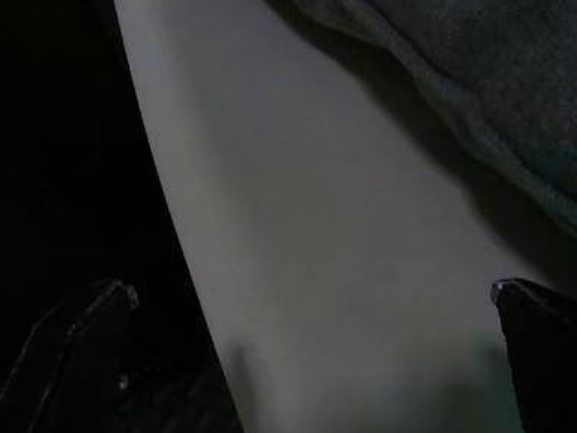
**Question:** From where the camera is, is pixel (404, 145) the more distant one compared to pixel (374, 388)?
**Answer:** yes

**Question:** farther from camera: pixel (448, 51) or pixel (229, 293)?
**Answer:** pixel (229, 293)

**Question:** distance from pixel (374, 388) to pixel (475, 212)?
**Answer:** approx. 2.3 inches

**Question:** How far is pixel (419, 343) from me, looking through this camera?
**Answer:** approx. 6.7 inches

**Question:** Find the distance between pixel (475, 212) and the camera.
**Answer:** approx. 6.9 inches

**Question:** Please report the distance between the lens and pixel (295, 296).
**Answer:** approx. 7.4 inches

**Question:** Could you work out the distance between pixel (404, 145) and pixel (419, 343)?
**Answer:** approx. 2.4 inches

